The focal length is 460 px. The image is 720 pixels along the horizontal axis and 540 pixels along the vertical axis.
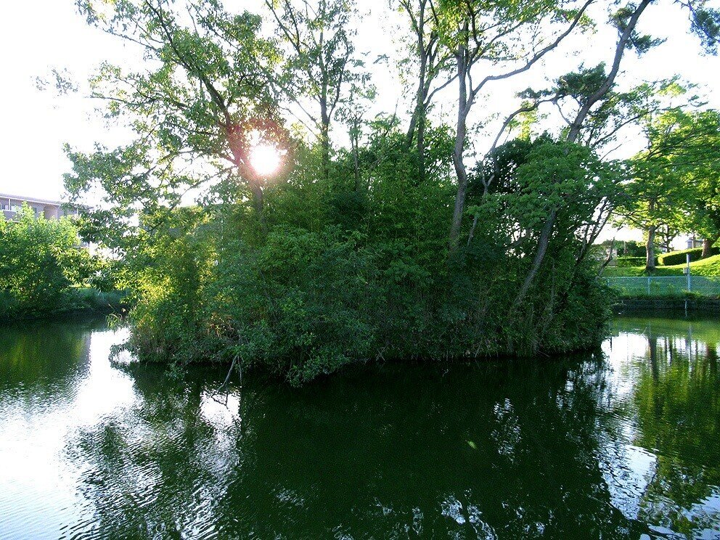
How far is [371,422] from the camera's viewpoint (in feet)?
28.0

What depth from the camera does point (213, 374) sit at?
12.3 m

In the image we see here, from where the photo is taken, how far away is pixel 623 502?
5430 mm

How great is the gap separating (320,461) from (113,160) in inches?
393

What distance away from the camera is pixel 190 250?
12766 mm

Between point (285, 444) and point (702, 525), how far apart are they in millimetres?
5485

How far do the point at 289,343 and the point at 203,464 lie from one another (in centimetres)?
409

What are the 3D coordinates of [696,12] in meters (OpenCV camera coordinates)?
(9.42, -7.21, 12.79)

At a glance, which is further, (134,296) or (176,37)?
(134,296)

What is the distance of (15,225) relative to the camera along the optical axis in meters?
25.5

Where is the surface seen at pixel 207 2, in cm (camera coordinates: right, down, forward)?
(-402, -705, 1203)

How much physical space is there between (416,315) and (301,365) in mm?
3575

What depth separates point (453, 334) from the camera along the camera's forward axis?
13727 millimetres

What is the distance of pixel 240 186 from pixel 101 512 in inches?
373

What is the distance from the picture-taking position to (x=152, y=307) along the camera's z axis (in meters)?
12.8

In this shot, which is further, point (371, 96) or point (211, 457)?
point (371, 96)

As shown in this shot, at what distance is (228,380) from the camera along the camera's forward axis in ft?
37.8

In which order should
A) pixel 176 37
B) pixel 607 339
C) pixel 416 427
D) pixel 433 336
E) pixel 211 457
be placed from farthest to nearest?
1. pixel 607 339
2. pixel 433 336
3. pixel 176 37
4. pixel 416 427
5. pixel 211 457

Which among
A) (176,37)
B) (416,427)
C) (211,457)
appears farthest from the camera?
(176,37)

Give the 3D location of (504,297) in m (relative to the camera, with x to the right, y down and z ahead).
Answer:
(4.44, 0.86, 14.08)

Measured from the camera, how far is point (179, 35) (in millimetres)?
11141

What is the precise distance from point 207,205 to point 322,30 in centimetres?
726

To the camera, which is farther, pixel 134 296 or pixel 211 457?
pixel 134 296
